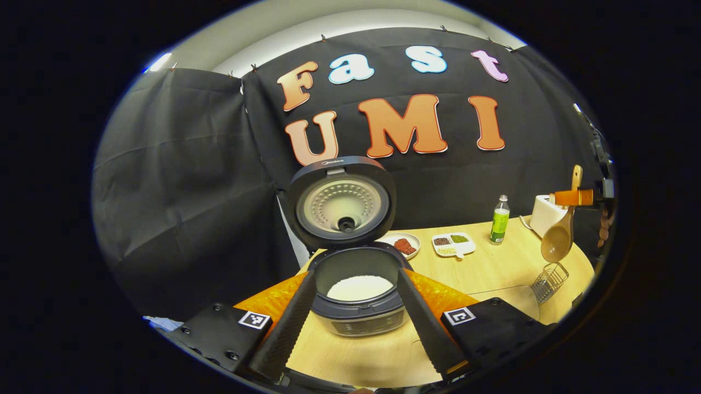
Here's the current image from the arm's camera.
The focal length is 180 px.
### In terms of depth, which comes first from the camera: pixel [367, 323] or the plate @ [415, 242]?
Pixel [367, 323].

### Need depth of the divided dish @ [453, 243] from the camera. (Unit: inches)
About 22.8 in.

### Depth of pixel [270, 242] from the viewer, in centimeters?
About 99.7 cm.

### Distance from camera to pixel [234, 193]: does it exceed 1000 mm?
No.

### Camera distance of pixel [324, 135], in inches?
About 32.0 in.

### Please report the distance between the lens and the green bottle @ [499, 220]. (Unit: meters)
About 0.456 m.

